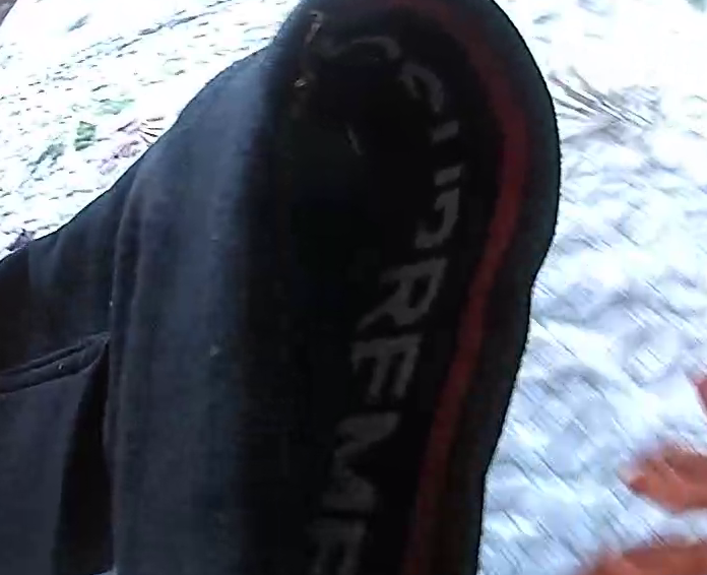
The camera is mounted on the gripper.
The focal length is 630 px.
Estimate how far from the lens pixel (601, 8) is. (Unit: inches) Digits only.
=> 15.6
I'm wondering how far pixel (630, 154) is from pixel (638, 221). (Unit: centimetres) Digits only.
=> 4.7
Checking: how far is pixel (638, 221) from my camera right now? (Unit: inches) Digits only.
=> 11.8
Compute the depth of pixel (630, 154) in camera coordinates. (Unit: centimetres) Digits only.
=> 32.2
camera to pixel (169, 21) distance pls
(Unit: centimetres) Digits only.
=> 70.4
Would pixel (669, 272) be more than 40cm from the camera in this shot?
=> no
